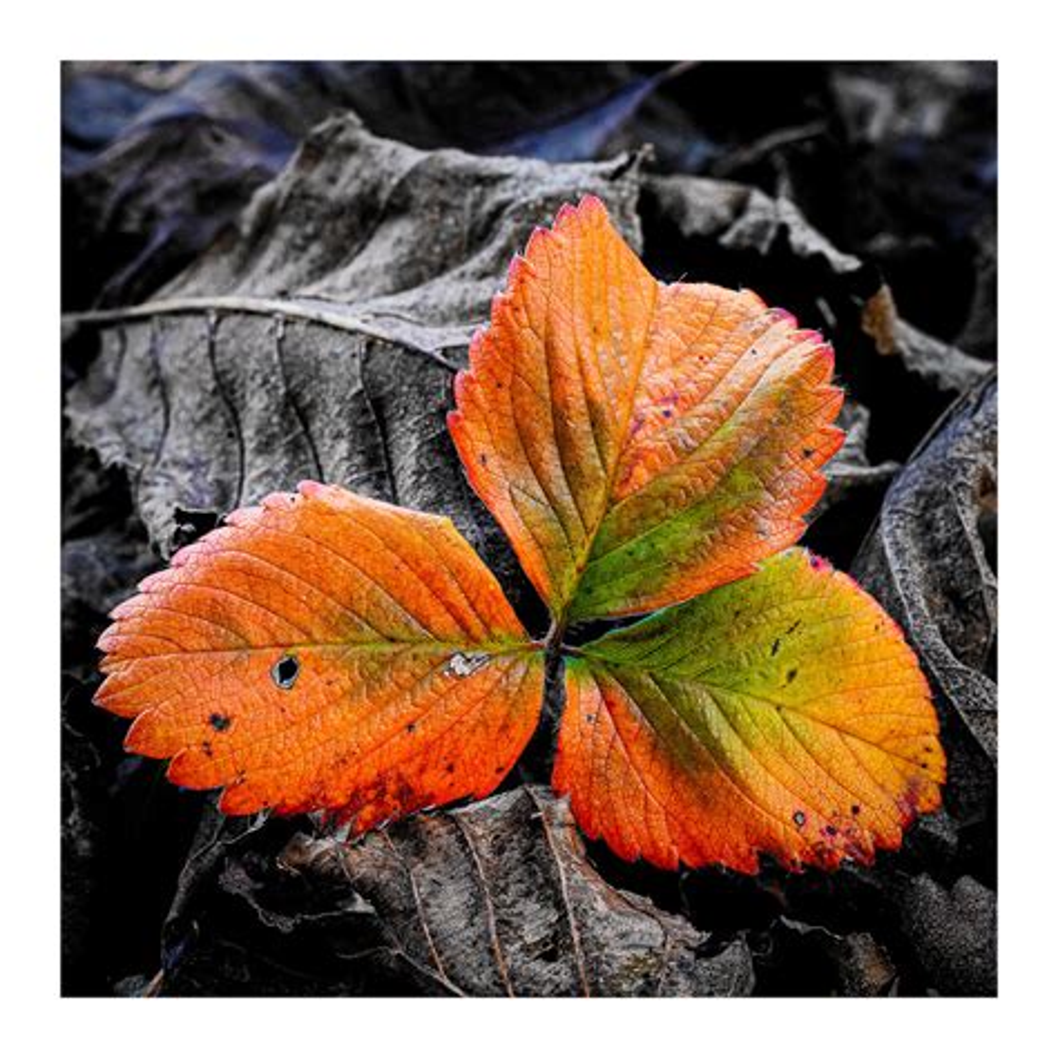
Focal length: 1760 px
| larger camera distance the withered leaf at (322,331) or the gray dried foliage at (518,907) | withered leaf |
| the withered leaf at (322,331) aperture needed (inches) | 2.1 |
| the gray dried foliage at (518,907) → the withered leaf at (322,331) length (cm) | 7.6 |
